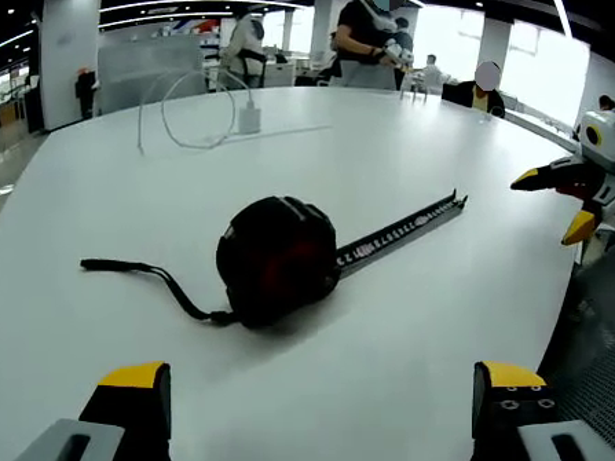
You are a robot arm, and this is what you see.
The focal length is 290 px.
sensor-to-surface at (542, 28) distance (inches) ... 110.0
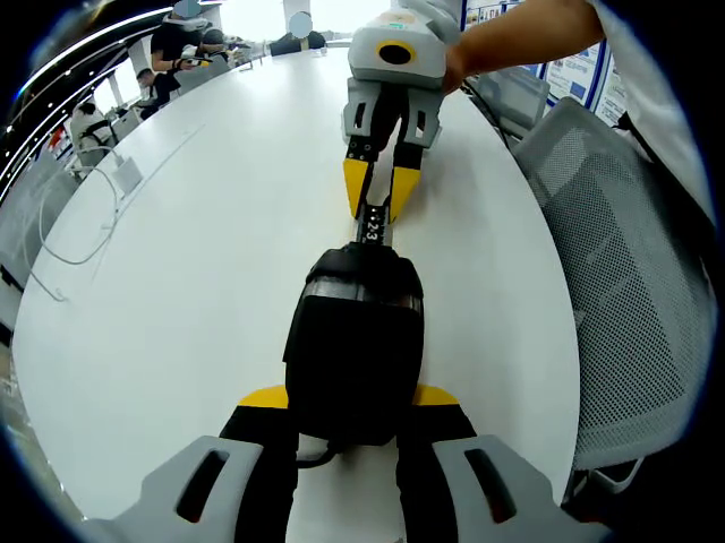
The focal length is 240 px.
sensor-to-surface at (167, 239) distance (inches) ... 7.7
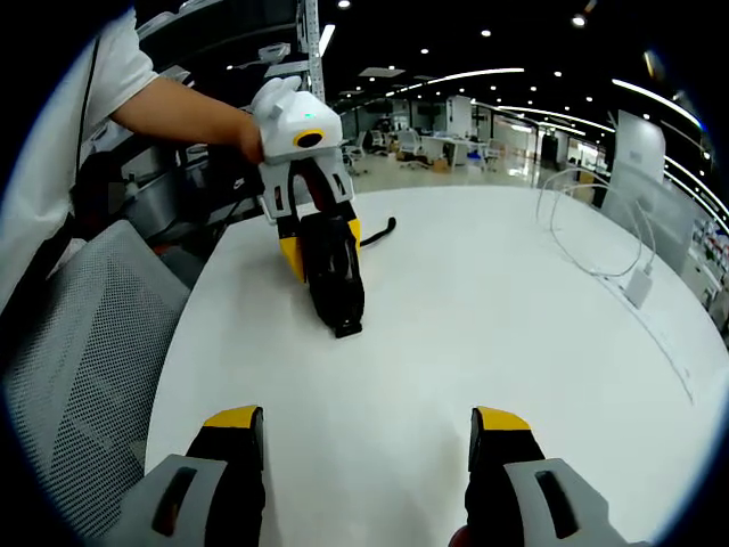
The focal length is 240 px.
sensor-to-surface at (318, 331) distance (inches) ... 8.3
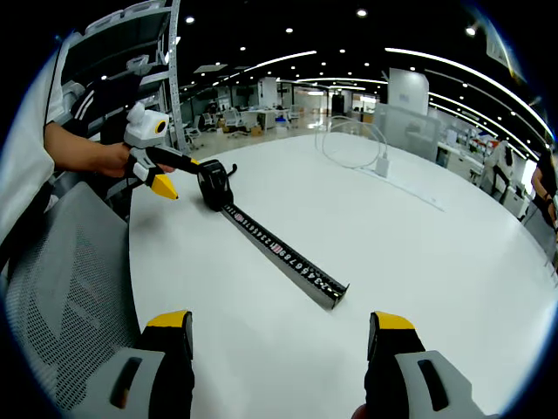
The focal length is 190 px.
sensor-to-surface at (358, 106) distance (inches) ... 183.2
